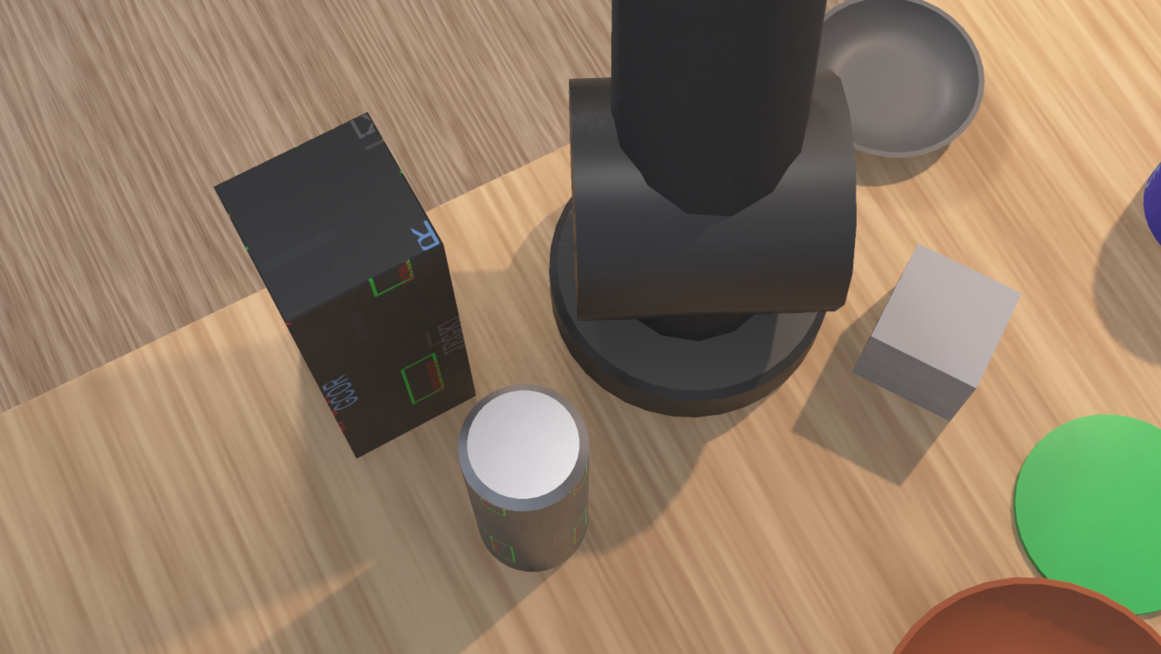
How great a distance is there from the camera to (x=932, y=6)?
81.1cm

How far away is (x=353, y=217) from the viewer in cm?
58.1

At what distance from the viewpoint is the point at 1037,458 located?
2.436ft

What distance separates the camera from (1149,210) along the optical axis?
30.62 inches

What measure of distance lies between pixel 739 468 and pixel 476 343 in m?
0.145

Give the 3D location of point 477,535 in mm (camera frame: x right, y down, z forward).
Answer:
(-50, 100, 734)

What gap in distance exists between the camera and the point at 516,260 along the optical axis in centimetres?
78.3

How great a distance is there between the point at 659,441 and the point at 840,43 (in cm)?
24.1

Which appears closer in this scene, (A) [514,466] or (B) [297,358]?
(A) [514,466]

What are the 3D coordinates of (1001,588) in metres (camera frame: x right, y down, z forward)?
(0.192, 0.119, 0.695)

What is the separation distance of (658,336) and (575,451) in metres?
0.136

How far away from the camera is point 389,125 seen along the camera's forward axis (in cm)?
157.7

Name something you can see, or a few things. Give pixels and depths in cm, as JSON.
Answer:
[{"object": "box", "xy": [356, 280], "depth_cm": 57.2}, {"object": "bowl", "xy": [902, 74], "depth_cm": 81.5}]

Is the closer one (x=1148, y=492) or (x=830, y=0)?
(x=1148, y=492)

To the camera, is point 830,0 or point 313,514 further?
point 830,0

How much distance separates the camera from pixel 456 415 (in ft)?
2.474

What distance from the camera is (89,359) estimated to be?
58.63 inches

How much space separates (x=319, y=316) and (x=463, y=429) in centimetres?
7.9
